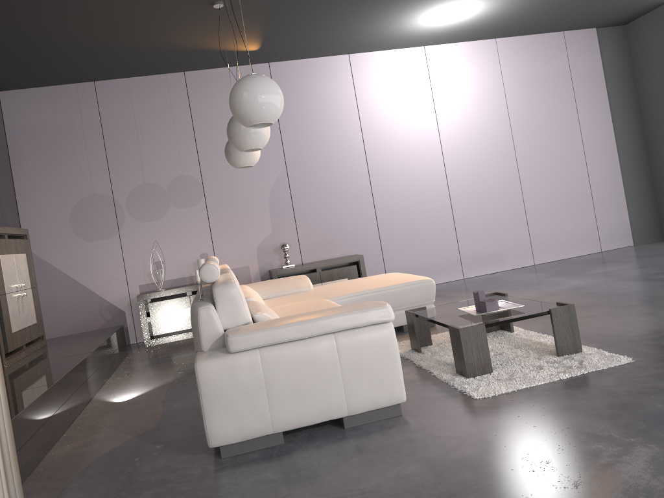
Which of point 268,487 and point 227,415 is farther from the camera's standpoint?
point 227,415

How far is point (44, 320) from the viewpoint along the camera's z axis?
6293mm

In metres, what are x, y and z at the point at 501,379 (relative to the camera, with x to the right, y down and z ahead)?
(0.87, 0.81, 2.95)

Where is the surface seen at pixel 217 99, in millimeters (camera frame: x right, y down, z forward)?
(-1348, -1426, 6764)

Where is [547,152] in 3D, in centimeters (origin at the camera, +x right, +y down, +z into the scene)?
(285, -90, 758)

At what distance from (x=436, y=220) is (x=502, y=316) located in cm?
404

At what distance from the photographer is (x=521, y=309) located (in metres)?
3.35

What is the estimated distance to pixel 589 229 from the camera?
7.65m

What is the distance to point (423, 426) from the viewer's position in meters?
2.52

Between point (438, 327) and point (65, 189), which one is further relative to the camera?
point (65, 189)

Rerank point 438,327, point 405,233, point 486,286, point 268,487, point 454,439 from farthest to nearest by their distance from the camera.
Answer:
point 405,233, point 486,286, point 438,327, point 454,439, point 268,487

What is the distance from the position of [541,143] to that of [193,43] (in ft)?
15.0

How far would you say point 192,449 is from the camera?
2.73 metres

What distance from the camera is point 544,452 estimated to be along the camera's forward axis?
2.07 meters

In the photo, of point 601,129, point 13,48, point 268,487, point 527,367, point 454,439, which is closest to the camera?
point 268,487

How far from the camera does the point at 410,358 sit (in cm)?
370

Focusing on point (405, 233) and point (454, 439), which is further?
point (405, 233)

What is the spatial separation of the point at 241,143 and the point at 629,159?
6084mm

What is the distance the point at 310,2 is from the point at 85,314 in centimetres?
412

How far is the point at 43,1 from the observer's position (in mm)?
4400

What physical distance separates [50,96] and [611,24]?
7.15 meters

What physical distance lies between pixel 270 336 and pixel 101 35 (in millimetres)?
3914

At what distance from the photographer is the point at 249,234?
267 inches
